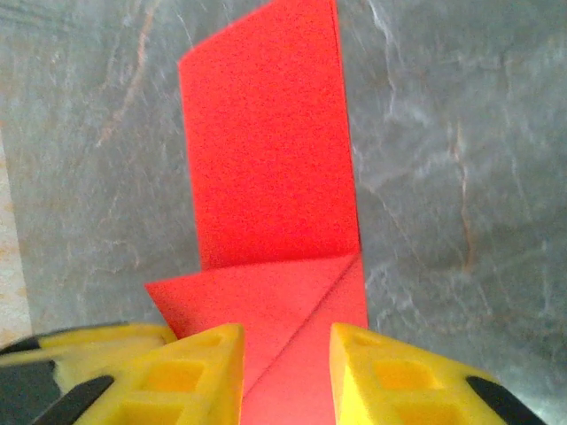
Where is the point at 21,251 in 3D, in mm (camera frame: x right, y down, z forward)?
(-391, 61, 505)

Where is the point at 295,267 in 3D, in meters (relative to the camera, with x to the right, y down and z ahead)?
(0.003, 0.024, 0.142)

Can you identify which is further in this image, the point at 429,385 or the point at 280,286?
the point at 280,286

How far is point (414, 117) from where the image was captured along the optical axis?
10.7 centimetres

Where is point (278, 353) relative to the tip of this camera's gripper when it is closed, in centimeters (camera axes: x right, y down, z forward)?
(-0.4, 2.9, 6.1)

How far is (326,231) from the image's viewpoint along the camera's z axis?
0.13 m

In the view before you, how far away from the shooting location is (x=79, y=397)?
0.06 metres

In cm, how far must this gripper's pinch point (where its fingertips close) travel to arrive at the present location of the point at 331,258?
4.5

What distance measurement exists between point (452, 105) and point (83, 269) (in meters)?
0.34

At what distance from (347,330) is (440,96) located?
72mm

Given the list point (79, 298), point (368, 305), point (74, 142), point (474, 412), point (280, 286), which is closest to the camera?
point (474, 412)

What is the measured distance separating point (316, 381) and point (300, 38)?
138 millimetres

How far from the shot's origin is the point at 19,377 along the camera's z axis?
0.12 meters

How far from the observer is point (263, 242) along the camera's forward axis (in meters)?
0.16

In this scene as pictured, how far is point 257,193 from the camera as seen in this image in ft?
0.51

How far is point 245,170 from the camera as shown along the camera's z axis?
0.16 m

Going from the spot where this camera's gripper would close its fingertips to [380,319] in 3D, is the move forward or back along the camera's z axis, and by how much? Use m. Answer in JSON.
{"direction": "forward", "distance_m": 0.029}

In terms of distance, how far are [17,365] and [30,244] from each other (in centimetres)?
42.6

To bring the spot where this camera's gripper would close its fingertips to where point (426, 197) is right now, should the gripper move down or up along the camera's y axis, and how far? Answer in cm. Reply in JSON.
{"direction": "up", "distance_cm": 3.9}

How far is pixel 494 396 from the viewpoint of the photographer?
5.8 cm

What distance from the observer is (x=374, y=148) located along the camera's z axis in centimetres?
11.7

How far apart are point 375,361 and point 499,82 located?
78 mm

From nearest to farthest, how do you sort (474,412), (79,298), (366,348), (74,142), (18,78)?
(474,412) < (366,348) < (74,142) < (79,298) < (18,78)

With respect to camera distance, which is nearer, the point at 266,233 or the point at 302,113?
the point at 302,113

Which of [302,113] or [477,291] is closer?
[477,291]

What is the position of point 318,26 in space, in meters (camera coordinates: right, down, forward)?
(0.011, -0.067, 0.126)

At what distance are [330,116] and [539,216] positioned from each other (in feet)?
0.23
